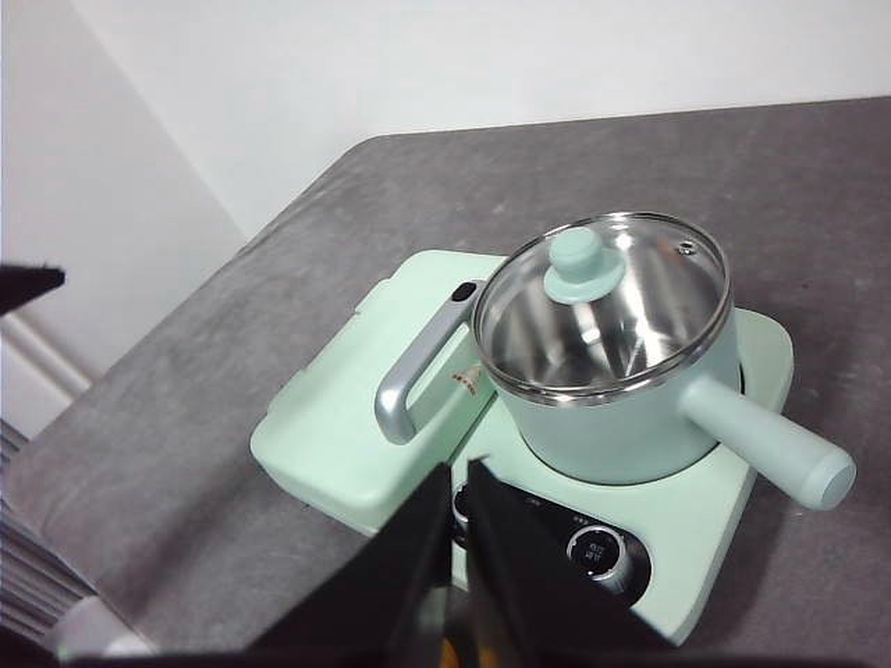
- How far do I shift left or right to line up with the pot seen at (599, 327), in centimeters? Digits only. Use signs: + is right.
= 8.3
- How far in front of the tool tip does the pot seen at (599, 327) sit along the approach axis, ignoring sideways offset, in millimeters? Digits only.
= 240
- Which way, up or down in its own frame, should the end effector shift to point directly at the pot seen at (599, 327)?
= down
